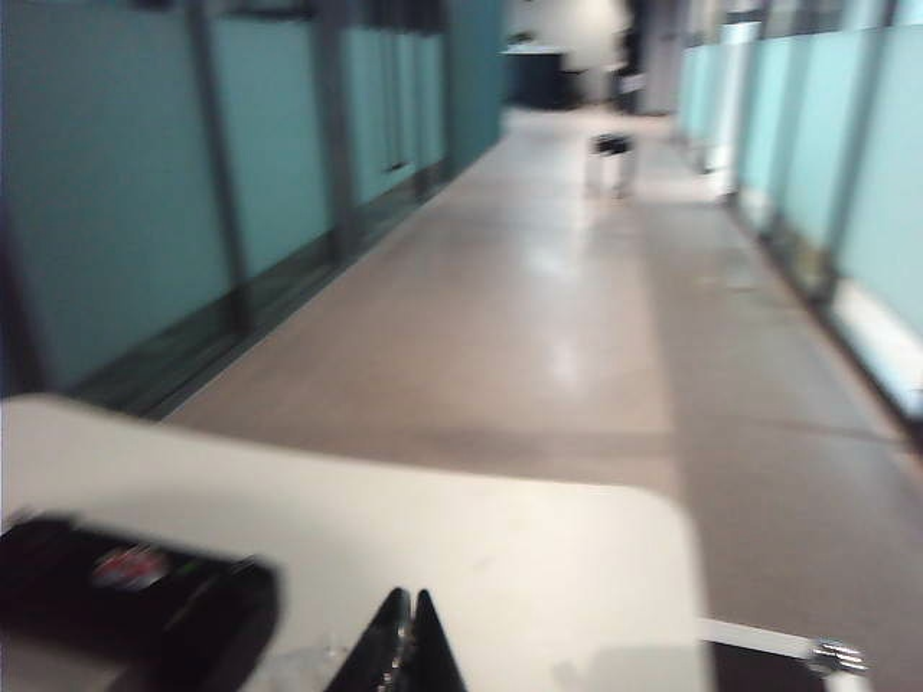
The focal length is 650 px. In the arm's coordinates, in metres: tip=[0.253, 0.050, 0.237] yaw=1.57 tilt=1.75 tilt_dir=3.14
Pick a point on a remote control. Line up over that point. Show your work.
Remote control: pixel (131, 594)
Going straight down, the gripper lands: below the picture
Gap right in the picture ≈ -0.212 m
Gap up in the picture ≈ 0.266 m
Picture right, in the arm's axes = (cos(yaw), sin(yaw)) = (cos(1.57), sin(1.57)) = (0.001, 1.000)
Picture up, in the arm's axes = (-sin(yaw), cos(yaw)) = (-1.000, 0.001)
Move = gap right × picture right + gap up × picture up = -0.212 × (0.001, 1.000) + 0.266 × (-1.000, 0.001) = (-0.266, -0.212) m
Target = tip + move = (0.253, 0.050) + (-0.266, -0.212) = (-0.013, -0.162) m
Length of the move = √((-0.266)² + (-0.212)²) = 0.340 m
Lined up before the move (within 0.02 m)? 0.340 ≥ 0.02, so no
